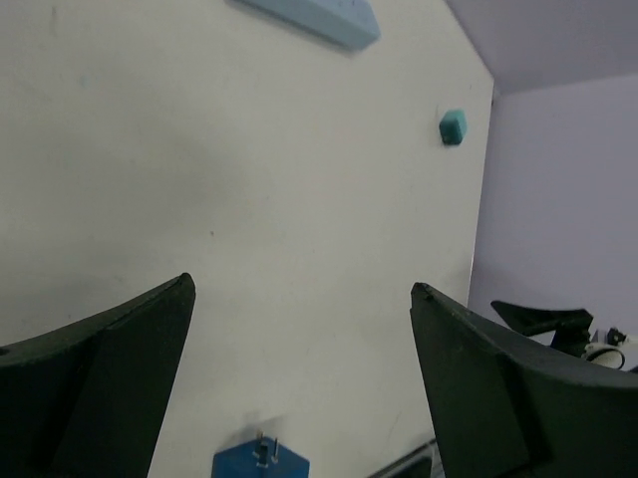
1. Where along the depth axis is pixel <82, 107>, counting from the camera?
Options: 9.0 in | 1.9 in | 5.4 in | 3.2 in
9.0 in
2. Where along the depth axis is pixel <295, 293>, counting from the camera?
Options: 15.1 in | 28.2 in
15.1 in
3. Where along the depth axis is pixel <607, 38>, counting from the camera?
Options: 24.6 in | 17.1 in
24.6 in
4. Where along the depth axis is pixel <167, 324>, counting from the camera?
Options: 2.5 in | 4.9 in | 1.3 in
4.9 in
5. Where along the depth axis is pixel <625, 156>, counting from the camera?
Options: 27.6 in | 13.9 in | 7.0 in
27.6 in
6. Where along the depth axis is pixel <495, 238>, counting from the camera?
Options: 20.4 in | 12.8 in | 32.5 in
32.5 in
